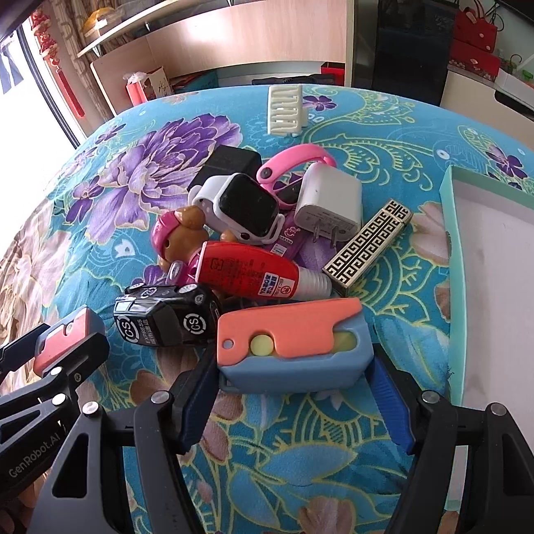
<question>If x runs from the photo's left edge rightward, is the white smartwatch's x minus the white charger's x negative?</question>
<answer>yes</answer>
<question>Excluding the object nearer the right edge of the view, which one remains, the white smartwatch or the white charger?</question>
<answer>the white smartwatch</answer>
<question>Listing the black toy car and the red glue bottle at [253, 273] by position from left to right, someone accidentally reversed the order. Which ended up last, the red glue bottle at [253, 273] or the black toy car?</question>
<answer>the black toy car</answer>
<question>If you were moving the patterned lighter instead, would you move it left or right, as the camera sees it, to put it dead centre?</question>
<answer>left</answer>
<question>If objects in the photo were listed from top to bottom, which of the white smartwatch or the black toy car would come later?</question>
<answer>the black toy car</answer>
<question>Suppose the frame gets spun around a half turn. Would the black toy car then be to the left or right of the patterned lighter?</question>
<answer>right</answer>
